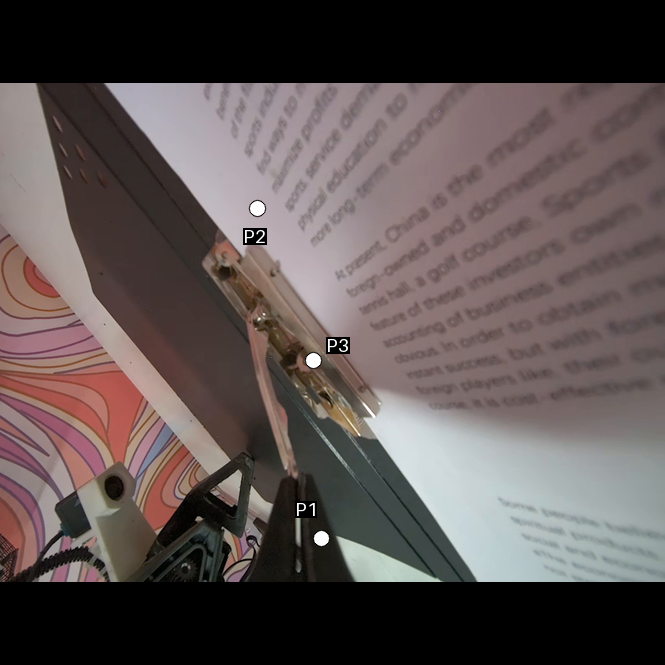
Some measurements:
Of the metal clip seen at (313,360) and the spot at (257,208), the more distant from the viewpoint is the metal clip seen at (313,360).
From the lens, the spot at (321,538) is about seven centimetres away.
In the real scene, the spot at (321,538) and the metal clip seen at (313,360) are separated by six centimetres, point to point.
